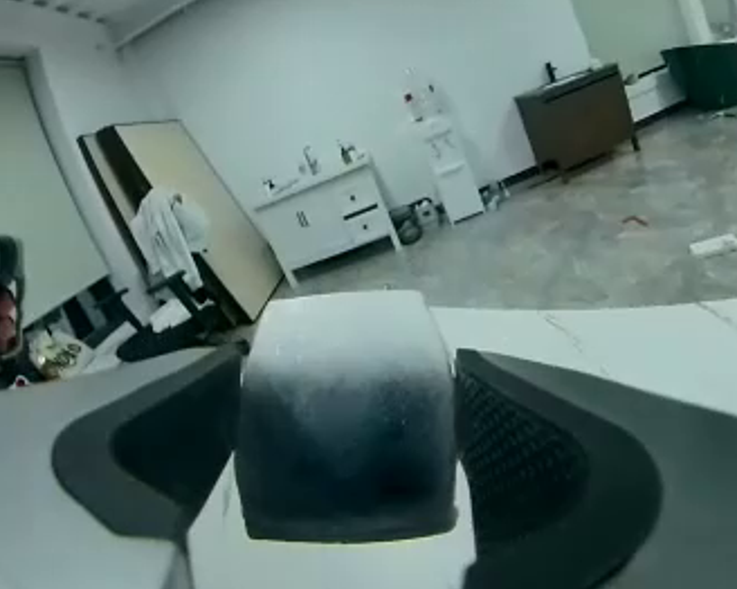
The depth at the small rounded block at x=344, y=426 is 0.09 m.
Of the pair point x=59, y=115 and point x=290, y=7, the one farther out is point x=290, y=7.
The camera sees point x=632, y=234 at a depth of 1.69 m.
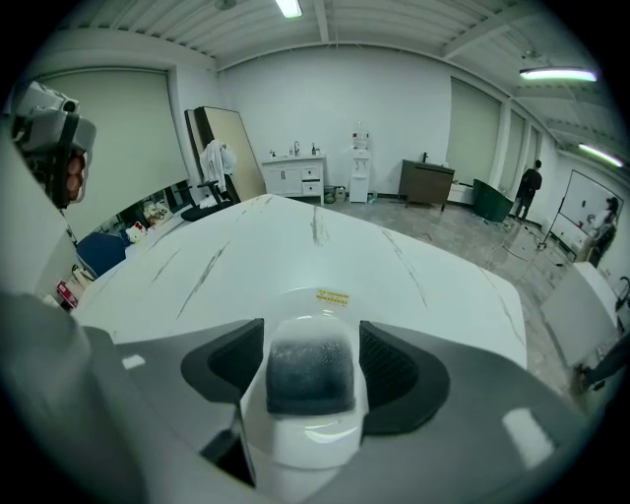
The depth at point x=315, y=183 is 2.57 m.
Of the pair point x=318, y=152 and point x=222, y=205, the one farther out is point x=318, y=152.
The camera sees point x=389, y=251 at a depth of 0.23 m.
